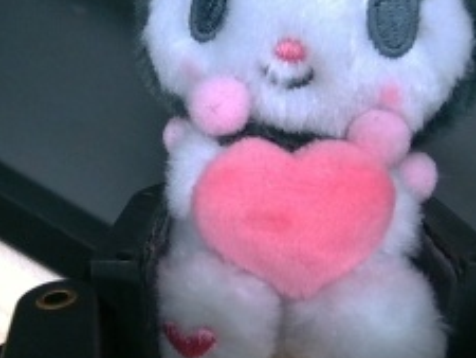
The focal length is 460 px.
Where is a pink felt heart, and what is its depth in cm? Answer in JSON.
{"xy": [290, 208], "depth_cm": 6.3}
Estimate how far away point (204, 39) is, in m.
0.069
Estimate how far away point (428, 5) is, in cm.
6.3
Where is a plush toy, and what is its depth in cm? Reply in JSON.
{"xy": [320, 49], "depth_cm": 6.5}
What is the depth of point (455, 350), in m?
0.076
